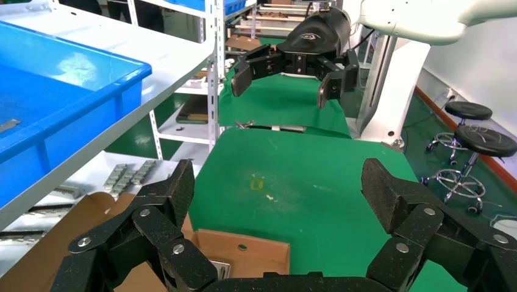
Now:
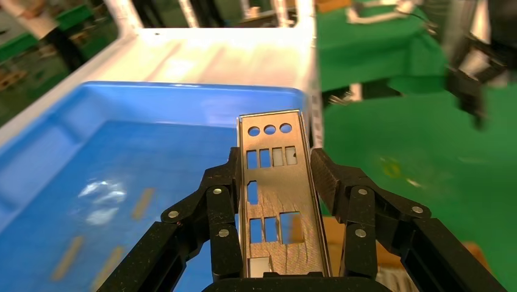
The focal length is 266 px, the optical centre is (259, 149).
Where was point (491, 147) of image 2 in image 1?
[339, 180]
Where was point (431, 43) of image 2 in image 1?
[336, 104]
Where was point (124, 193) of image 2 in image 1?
out of view
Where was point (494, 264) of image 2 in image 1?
[303, 266]
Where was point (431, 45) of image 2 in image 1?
[336, 106]
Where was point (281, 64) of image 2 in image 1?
[171, 63]
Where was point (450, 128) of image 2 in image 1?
[316, 162]
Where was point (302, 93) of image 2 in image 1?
[148, 68]
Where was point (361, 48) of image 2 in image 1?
[282, 95]
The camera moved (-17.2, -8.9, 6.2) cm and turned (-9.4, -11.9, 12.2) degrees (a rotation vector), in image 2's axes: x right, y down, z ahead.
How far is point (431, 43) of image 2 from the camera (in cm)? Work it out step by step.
Match in image 1: (336, 104)
Lens distortion: small
Corrected for the turn = (336, 104) rotated by (9.4, 11.9, -12.2) degrees = (388, 27)
Shift in x = 388 - 431 = -43 px
Pixels from centre = 388 - 259 = 129 px
Depth = (focal length * move right - pixels from centre * move ahead) / shift = (266 * (-17.2) - 129 * 6.2) / (-43) = (-4575.2 - 799.8) / (-43) = -5375 / (-43) = 125.0 cm
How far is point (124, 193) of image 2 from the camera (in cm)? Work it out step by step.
Match in image 1: out of view, so can't triangulate
Depth ≈ 33.2 cm
